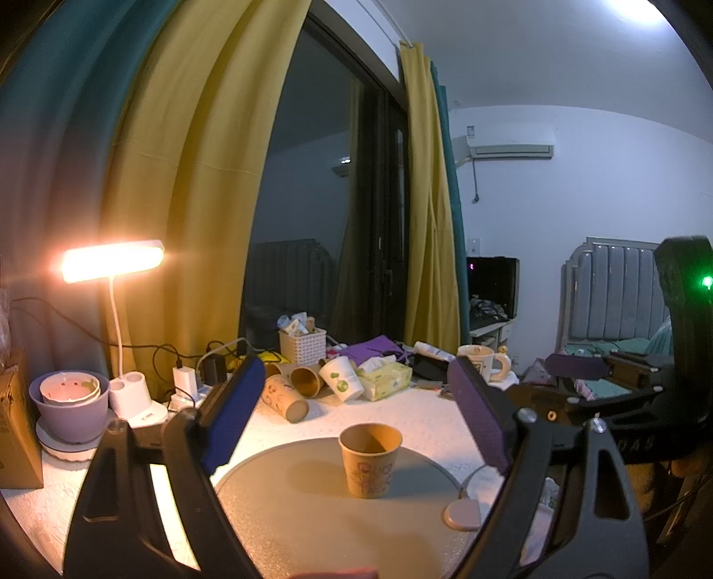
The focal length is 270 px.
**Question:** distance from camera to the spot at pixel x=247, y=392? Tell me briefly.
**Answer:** The camera is 10 cm from the spot at pixel x=247, y=392.

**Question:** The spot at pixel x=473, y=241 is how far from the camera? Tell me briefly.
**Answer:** It's roughly 209 cm from the lens.

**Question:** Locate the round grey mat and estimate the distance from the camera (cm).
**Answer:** x=312, y=512, 23 cm

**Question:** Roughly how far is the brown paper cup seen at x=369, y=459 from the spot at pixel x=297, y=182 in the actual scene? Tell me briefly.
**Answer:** approx 93 cm

